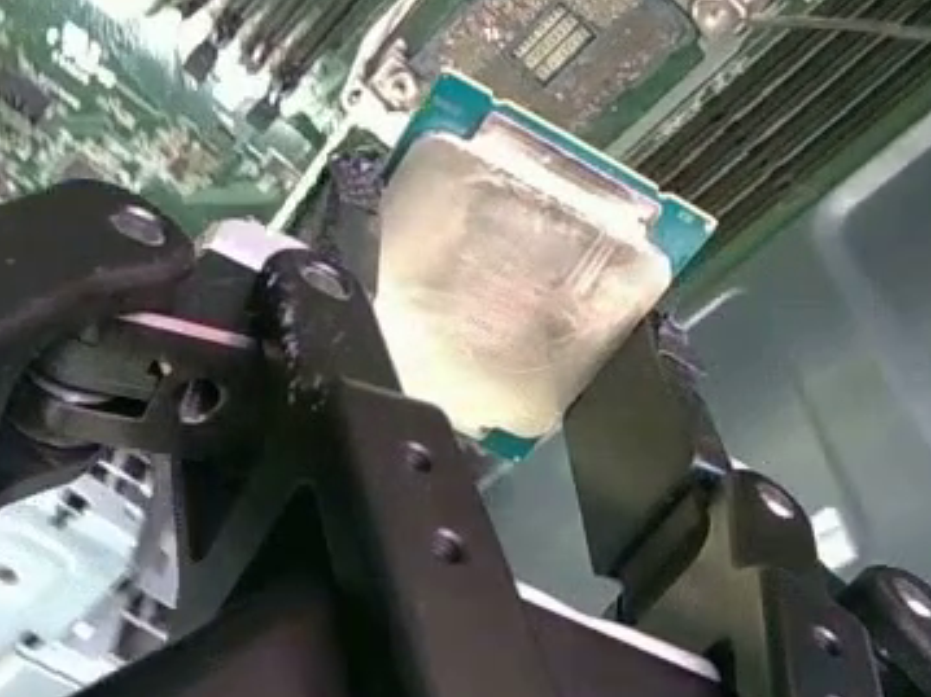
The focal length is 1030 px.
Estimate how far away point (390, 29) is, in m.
0.271
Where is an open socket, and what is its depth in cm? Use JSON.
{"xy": [584, 19], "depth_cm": 26.8}
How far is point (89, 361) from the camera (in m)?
0.099
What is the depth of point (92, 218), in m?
0.101
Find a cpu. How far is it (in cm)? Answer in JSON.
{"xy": [512, 255], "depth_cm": 14.3}
